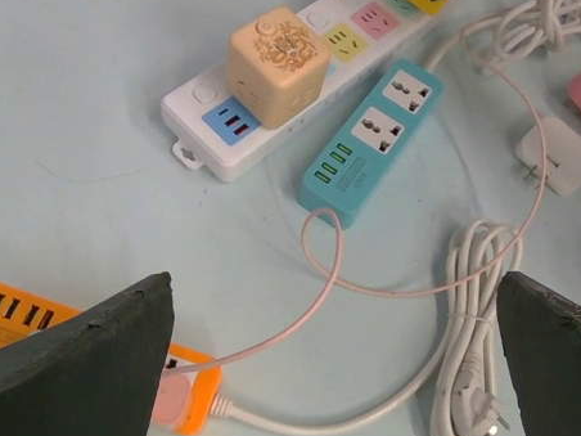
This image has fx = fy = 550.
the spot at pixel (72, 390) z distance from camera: 9.6 centimeters
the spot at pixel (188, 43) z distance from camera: 49.0 centimeters
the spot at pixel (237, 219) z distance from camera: 42.6 centimeters
